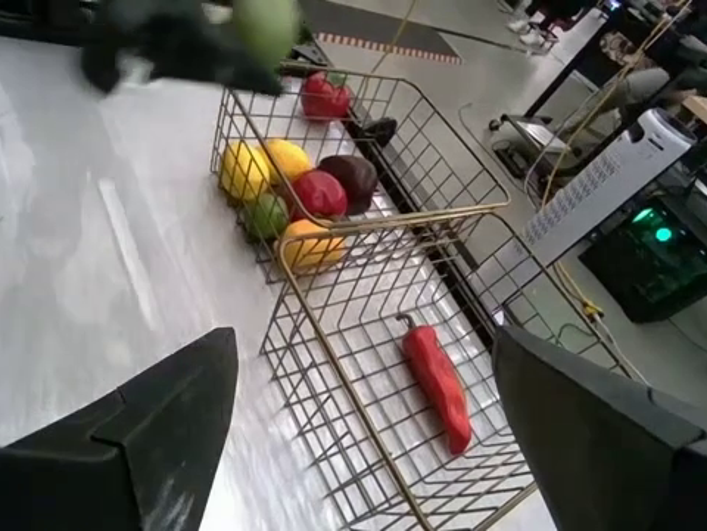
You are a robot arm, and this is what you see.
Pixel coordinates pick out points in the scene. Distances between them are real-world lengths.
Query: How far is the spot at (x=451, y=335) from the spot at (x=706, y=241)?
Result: 247.9 centimetres.
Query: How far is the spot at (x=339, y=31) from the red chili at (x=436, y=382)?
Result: 335.3 centimetres.
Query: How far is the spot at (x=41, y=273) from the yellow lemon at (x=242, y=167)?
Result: 21.7 centimetres.
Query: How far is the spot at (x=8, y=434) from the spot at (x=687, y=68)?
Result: 343.7 centimetres.
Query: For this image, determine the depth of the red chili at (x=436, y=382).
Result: 46.5 centimetres.
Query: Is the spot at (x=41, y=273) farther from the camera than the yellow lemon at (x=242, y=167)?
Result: No.
